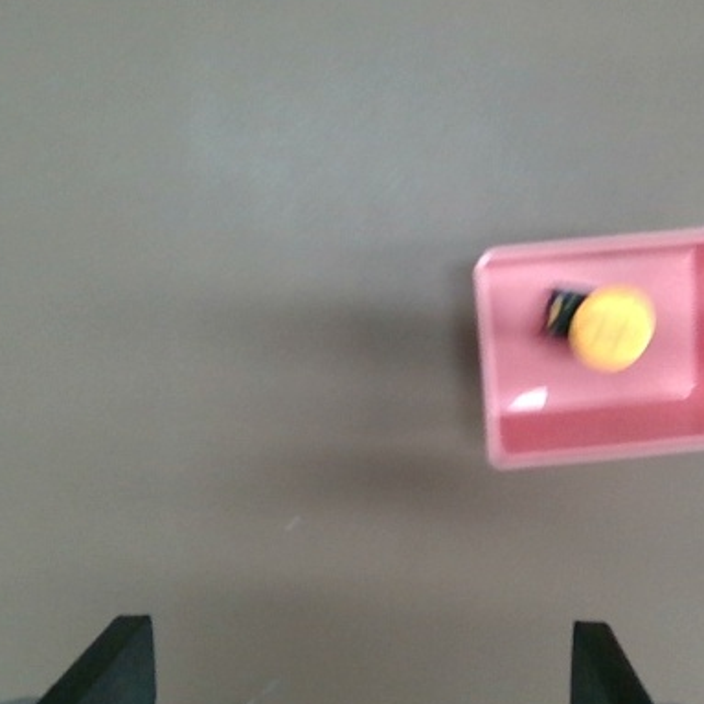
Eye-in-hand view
<question>To move the yellow button at column 614, row 322 farther from the middle of the picture, which way would it have to go, left or right?</question>
<answer>right</answer>
<question>If the image were cropped to keep only x < width / 2, would the yellow button at column 614, row 322 be cut out?</question>
<answer>yes</answer>
